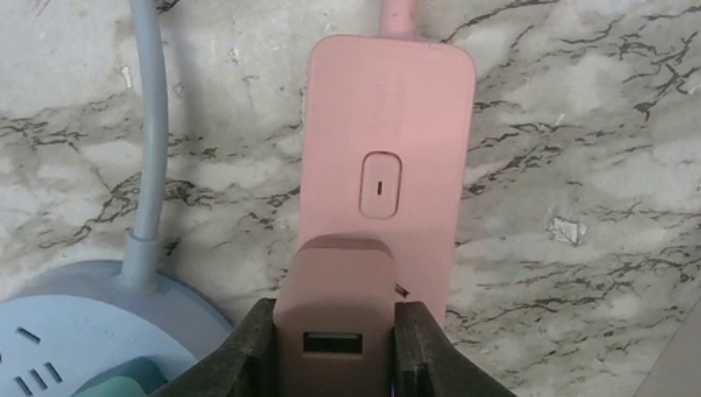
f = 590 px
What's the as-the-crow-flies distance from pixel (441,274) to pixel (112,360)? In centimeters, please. Roughly 11 centimetres in a straight line.
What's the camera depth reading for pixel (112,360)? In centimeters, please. About 18 centimetres.
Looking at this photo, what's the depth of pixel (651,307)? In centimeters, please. About 19 centimetres from the camera.
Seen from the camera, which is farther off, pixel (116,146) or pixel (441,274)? Pixel (116,146), I'd say.
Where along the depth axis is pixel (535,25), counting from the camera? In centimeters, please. It's 17 centimetres away.
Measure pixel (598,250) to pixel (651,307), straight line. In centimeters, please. About 3 centimetres.
